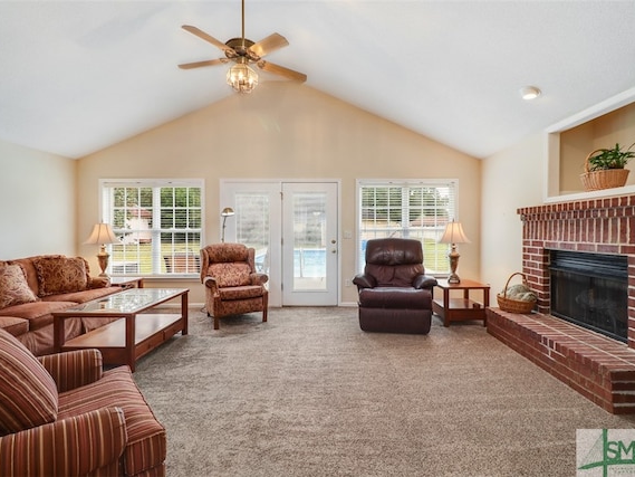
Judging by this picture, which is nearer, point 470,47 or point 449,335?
point 470,47

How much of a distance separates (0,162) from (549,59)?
5653 mm

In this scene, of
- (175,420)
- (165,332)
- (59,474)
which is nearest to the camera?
(59,474)

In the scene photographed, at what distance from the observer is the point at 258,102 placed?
5437 mm

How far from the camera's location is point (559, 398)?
240cm

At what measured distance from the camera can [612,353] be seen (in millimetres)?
2507

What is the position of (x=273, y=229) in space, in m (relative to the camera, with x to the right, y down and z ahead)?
(-0.65, -0.13, 5.47)

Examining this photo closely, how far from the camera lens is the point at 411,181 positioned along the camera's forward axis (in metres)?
5.40

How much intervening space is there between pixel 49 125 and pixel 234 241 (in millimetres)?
2592

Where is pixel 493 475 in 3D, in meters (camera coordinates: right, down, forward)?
(0.83, 1.12, 1.66)

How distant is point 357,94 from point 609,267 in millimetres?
3509

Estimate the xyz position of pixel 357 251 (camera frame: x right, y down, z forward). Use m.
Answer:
(0.62, 0.20, 5.45)

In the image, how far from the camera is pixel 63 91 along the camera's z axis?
150 inches

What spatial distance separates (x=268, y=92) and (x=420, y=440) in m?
4.94

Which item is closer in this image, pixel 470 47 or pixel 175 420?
pixel 175 420

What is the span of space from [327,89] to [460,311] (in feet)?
11.6

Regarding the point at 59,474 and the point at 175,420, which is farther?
the point at 175,420

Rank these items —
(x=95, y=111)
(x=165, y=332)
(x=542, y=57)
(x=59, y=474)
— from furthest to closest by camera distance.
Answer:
(x=95, y=111)
(x=165, y=332)
(x=542, y=57)
(x=59, y=474)

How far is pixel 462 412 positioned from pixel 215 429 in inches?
59.5

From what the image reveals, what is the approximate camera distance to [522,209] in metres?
4.04

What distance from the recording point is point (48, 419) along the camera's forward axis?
1315 millimetres

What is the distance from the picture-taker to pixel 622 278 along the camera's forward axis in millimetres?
2771

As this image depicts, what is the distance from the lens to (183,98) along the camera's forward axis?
494 centimetres
